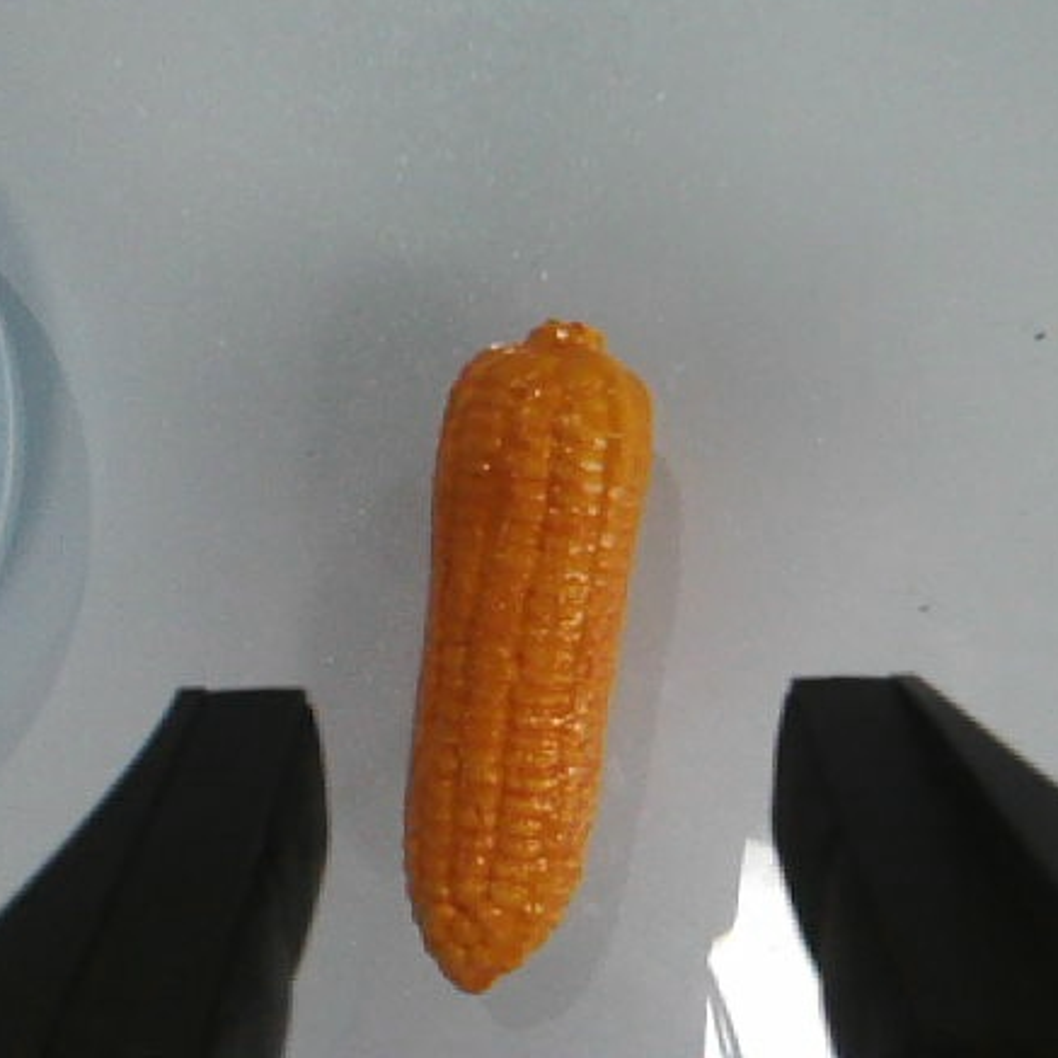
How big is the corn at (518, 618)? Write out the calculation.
Physical size ~ 13.6 cm
Endpoints: (461, 985), (565, 322)
Size in pixels = sqrt((565 - 461)**2 + (985 - 322)**2) = 671 px
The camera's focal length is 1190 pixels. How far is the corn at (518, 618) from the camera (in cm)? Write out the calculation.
Distance from the camera = focal length * physical size / size in pixels = 1190 * 13.6 / 671 = 24.1 cm
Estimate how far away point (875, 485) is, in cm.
26.9
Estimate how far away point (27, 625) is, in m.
0.286
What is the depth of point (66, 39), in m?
0.298
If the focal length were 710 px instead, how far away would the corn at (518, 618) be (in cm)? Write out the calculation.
Distance from the camera = focal length * physical size / size in pixels = 710 * 13.6 / 671 = 14.4 cm
